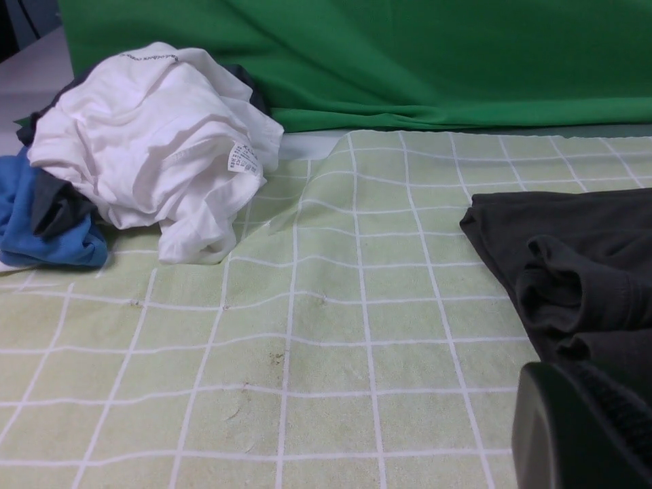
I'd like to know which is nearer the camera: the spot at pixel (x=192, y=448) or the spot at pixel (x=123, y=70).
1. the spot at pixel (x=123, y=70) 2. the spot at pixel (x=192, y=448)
2
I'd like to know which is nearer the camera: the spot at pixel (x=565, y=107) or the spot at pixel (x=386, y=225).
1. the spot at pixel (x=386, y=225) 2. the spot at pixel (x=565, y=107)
1
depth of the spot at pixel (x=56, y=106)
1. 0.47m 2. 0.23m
1
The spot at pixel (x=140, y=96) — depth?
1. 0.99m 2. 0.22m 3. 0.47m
3
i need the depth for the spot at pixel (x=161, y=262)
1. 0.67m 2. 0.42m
2
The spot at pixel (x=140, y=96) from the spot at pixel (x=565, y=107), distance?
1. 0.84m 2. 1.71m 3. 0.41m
3
